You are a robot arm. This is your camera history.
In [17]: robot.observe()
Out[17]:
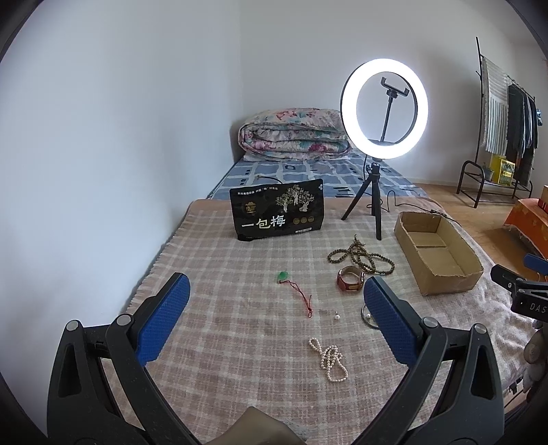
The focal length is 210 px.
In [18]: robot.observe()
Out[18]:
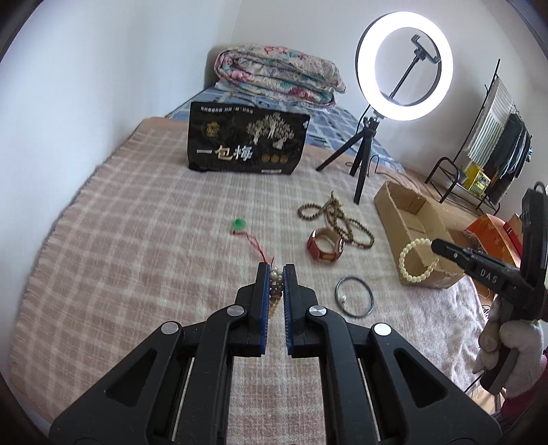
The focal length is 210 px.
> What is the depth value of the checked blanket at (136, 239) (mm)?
257
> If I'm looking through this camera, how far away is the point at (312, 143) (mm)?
712
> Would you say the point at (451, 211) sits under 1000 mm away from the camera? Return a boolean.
False
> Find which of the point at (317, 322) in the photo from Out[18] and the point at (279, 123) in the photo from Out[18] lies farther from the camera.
point at (279, 123) in the photo from Out[18]
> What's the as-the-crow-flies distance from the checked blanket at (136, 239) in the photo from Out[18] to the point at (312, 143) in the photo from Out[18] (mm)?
635
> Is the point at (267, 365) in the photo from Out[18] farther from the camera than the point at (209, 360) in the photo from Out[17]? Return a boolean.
False
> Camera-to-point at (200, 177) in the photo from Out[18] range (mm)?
394
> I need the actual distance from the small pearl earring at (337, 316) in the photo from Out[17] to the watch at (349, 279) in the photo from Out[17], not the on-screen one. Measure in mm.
105
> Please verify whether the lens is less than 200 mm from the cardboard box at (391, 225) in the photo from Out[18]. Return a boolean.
False
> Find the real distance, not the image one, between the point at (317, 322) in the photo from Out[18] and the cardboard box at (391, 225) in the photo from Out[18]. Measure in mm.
399
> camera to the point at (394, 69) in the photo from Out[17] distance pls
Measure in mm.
339
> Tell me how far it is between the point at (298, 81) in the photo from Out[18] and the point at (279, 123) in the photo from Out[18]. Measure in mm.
845
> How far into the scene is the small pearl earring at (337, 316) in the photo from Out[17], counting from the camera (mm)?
331
